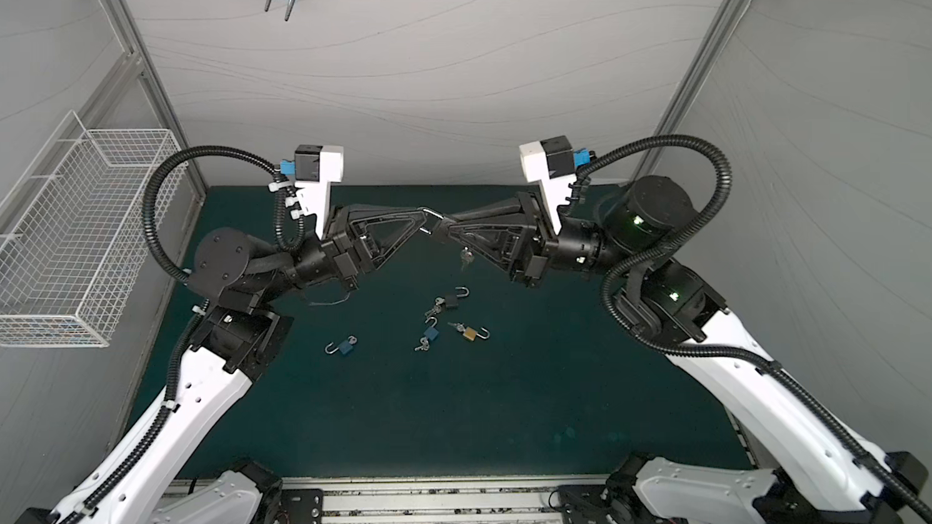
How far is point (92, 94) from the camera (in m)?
0.837
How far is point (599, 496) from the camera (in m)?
0.763
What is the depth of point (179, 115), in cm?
108.4
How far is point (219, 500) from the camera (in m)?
0.576
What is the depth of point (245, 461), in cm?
68.5
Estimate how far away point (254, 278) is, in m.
0.420
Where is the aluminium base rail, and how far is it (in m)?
(352, 508), 0.765 m
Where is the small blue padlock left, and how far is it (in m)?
(330, 348), 0.939 m
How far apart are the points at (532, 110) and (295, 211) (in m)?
0.794
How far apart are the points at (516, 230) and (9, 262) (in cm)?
66.8
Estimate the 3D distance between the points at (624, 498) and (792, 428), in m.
0.334
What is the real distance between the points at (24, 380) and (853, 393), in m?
0.998
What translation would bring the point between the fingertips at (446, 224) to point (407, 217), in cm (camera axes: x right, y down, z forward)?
-4.2, -0.7, -1.4
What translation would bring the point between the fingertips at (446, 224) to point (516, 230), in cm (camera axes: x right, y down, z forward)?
6.8, 0.6, -3.3
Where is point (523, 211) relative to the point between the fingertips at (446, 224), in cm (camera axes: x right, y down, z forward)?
7.9, -1.4, -1.7
